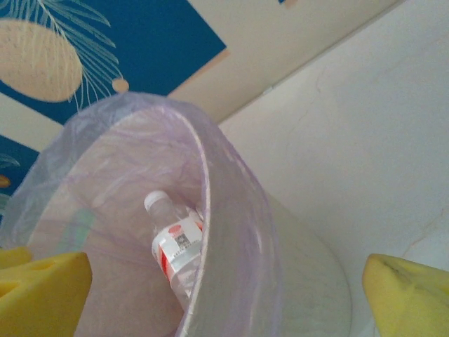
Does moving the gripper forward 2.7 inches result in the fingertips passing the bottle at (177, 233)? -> No
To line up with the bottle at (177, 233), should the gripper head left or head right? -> Left
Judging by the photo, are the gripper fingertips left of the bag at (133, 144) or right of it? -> Right
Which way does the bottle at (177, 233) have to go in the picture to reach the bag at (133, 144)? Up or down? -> Up
